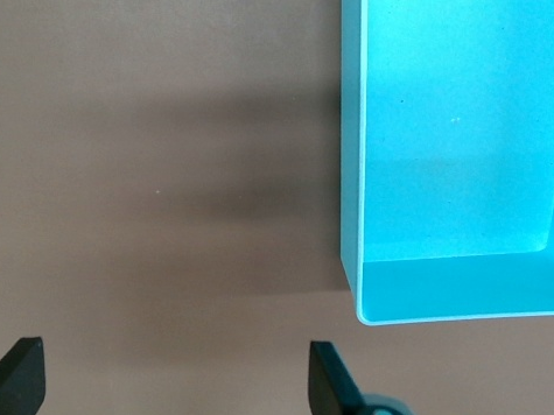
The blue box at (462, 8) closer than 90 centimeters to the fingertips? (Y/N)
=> Y
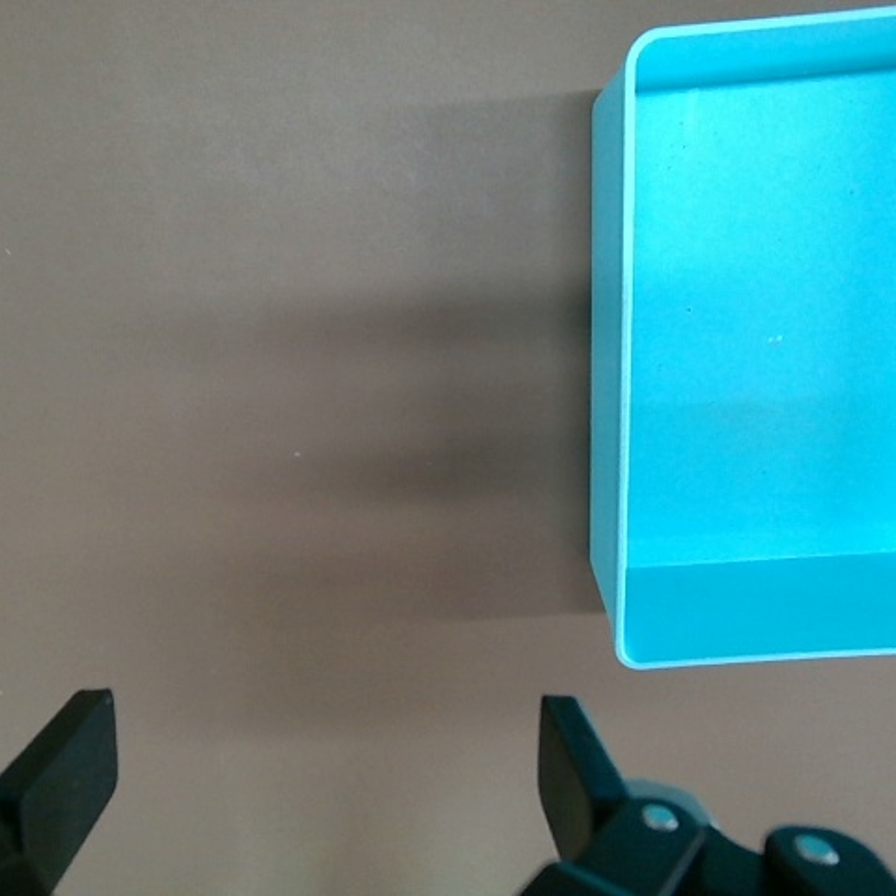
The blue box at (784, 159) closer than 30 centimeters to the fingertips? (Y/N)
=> N
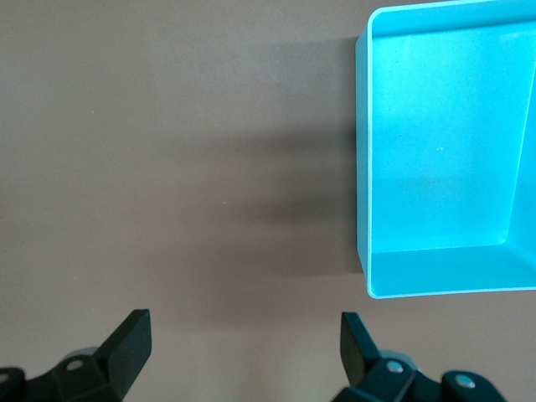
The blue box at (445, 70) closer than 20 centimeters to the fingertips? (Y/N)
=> N
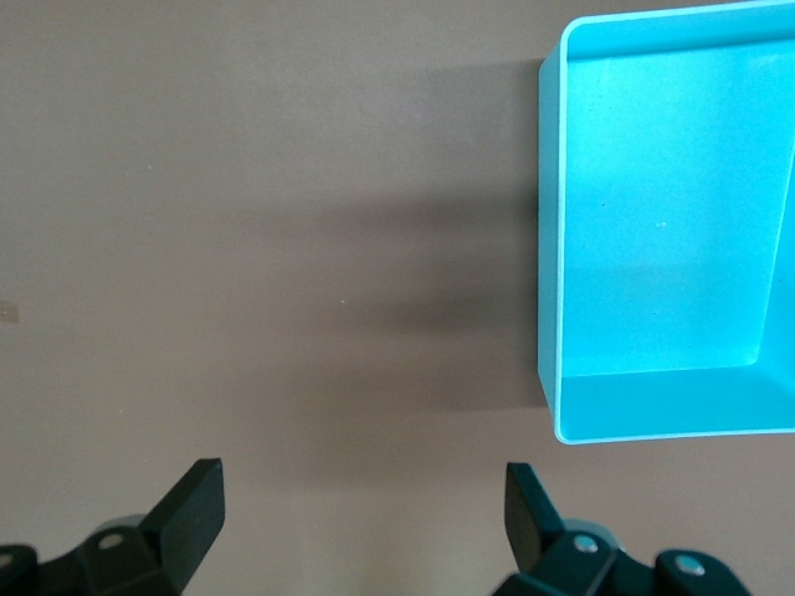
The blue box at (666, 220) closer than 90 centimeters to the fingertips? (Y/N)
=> Y
